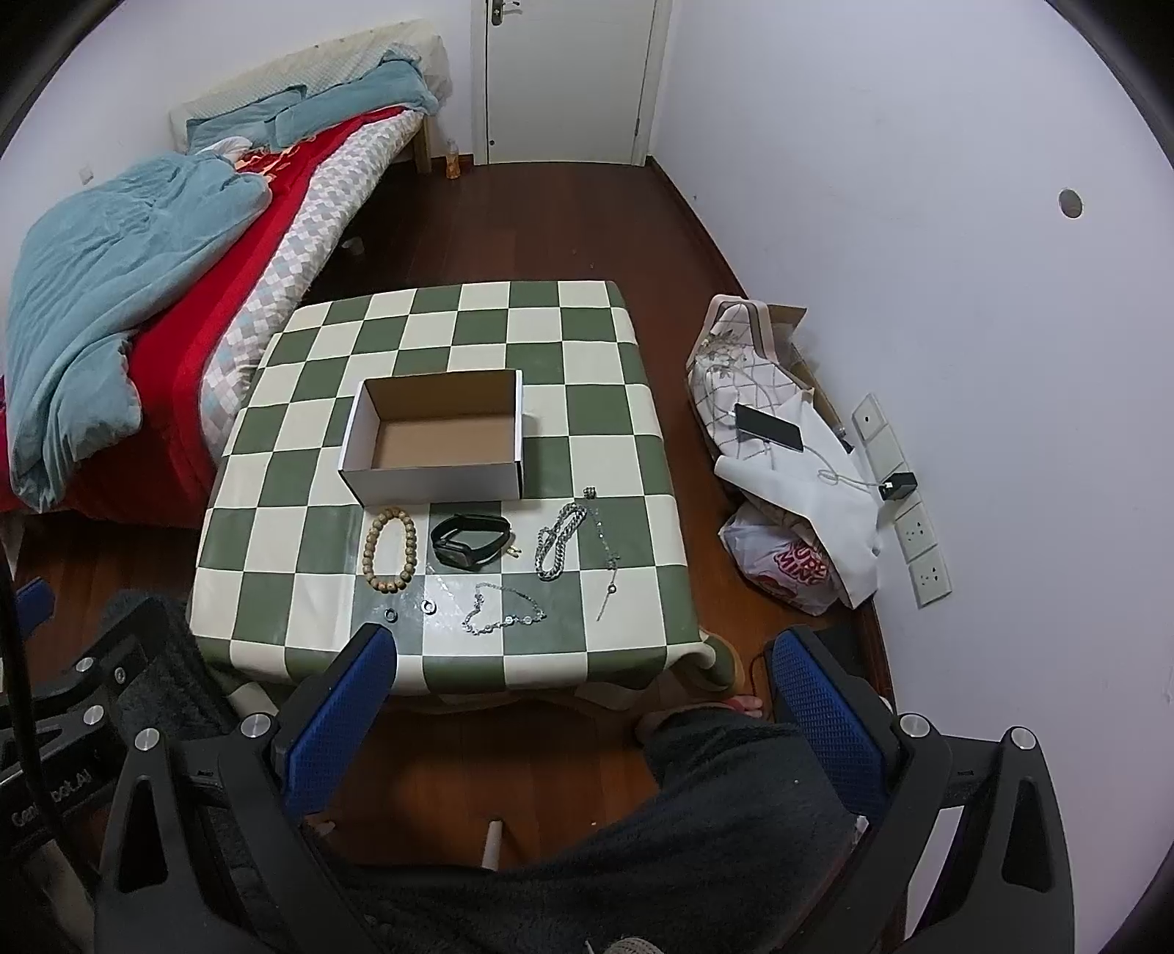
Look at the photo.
In image coordinates where x increases rightward, what sign, positive or negative, does the horizontal displacement from the black smartwatch to the phone have? -> positive
Which side edge of the image is the phone not nearer to than the black smartwatch, right or left? -> left
Suppose the lens is sharp at the distance of the phone. Is the black smartwatch blurry from being in front of the focus or behind the focus? -> in front of the focus
If the two were slid sideways, each keeping its distance from the camera, until they overlapped in the picture, which of the black smartwatch or the phone would be on top? -> the black smartwatch
If a gripper can open just wide enough to grasp the box at (425, 439), can it open wide enough to grasp the black smartwatch? -> yes
Is it a mistake to try to cover the box at (425, 439) with a cloth cut exactly to the outline of the black smartwatch? -> yes
